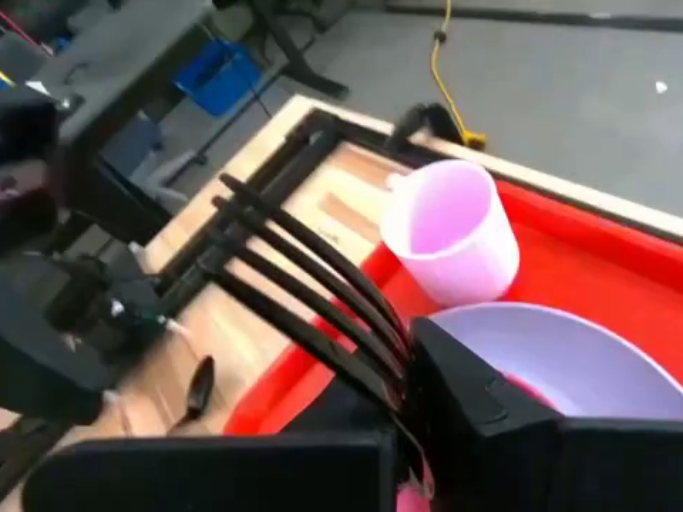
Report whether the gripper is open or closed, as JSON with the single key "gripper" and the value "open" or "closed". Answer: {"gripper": "closed"}
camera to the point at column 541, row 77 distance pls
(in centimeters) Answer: 174.6 cm
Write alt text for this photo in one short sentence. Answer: A gripper holds a black fork near a pale pink mug and a lavender dish on a red tray.
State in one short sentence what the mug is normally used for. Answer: It is normally used for drinking beverages such as coffee or tea.
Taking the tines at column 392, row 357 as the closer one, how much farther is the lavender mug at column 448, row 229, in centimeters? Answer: 30.5 cm
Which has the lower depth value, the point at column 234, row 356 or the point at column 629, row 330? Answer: the point at column 629, row 330
